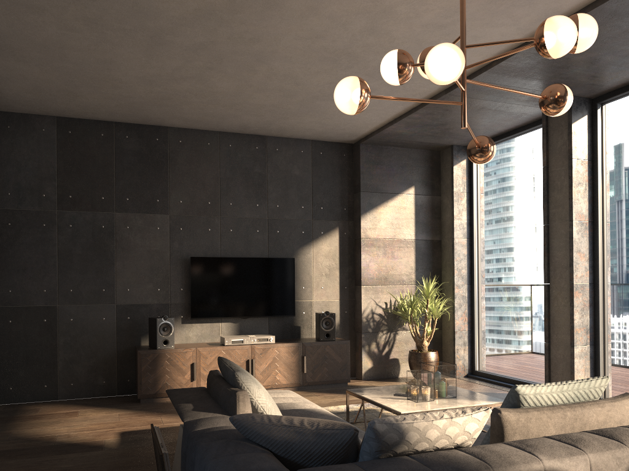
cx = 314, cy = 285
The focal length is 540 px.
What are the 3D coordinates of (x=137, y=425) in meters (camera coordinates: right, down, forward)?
(-1.55, 1.23, 4.73)

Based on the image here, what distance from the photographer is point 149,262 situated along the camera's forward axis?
6151 mm

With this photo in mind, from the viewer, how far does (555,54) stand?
8.42 ft

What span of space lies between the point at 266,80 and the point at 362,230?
2.55m

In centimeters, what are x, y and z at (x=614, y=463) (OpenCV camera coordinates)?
(112, 66, 202)

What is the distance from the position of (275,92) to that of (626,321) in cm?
391

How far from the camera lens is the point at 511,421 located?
2.20 metres

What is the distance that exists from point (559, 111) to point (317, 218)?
3.92 m

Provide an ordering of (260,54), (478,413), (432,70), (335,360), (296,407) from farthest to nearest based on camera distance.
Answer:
(335,360), (260,54), (296,407), (432,70), (478,413)

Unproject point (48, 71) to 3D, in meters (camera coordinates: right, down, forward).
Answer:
(-2.27, -1.82, 4.62)

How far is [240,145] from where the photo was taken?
6531mm

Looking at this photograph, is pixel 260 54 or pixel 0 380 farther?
pixel 0 380

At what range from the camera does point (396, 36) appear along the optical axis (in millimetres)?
4033

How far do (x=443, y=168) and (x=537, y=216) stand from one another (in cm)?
164

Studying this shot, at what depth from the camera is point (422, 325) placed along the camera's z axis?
7.19 meters

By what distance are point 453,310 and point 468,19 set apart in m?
3.96

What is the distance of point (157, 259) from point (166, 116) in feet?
5.15

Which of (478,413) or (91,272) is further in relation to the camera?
(91,272)

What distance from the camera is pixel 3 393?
5.63 meters

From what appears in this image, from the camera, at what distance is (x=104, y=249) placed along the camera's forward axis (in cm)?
598

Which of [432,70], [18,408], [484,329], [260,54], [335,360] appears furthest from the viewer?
[484,329]

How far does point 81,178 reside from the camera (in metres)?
5.91

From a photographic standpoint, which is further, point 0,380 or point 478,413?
point 0,380
